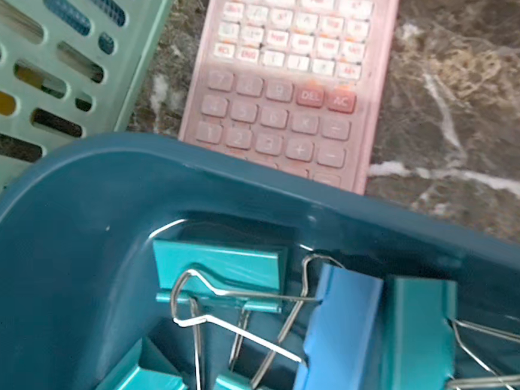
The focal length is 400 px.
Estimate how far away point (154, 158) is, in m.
0.118
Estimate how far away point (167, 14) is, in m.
0.191
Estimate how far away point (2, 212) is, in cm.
11.7
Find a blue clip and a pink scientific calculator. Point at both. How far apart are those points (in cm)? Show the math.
Blue clip: at (327, 386), depth ≈ 15.2 cm
Pink scientific calculator: at (282, 104), depth ≈ 16.6 cm
Gap in the image plane ≈ 10.4 cm
Depth gap = 16.6 - 15.2 = 1.4 cm
Total distance = √(gap in the image plane² + depth gap²) = √(10.4² + 1.4²) = 10.5 cm
